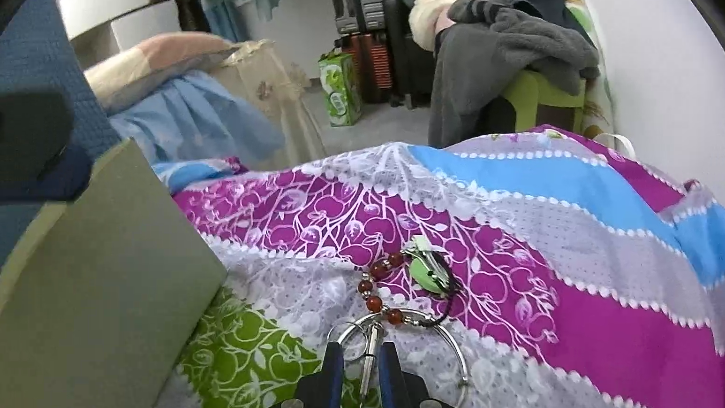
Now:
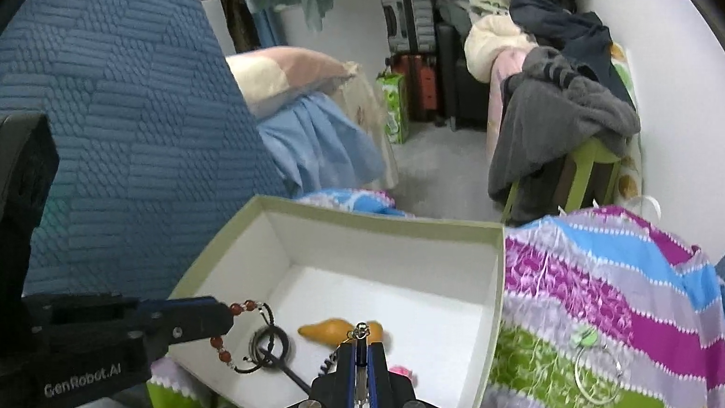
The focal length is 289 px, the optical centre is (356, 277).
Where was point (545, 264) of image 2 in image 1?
[356, 204]
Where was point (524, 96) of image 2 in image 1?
[449, 42]
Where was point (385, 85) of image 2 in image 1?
[328, 65]
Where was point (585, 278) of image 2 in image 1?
[443, 222]
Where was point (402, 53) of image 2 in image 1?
[351, 34]
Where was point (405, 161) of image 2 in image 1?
[351, 141]
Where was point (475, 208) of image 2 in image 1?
hidden
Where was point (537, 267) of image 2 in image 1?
[339, 210]
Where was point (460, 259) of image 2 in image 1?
hidden
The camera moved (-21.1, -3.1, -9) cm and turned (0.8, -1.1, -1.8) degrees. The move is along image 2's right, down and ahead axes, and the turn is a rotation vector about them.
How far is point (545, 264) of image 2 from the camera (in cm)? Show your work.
In image 1: (356, 204)
Lens distortion: too large to triangulate
Depth by eye ≈ 27.8 cm
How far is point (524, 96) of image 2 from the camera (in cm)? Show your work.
In image 1: (449, 42)
Lens distortion: too large to triangulate
Depth by eye ≈ 55.5 cm
